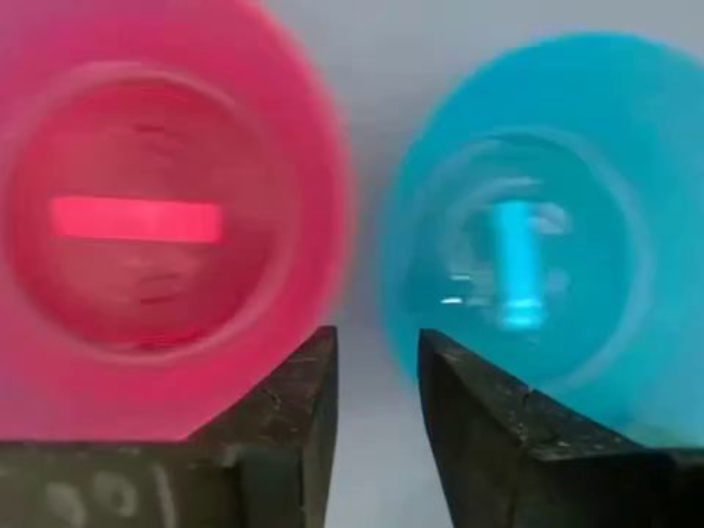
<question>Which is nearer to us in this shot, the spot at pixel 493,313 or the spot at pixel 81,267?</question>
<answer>The spot at pixel 81,267</answer>
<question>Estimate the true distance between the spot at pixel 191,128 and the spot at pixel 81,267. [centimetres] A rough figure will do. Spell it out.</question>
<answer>Six centimetres</answer>
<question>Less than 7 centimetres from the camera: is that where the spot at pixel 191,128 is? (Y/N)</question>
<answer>N</answer>
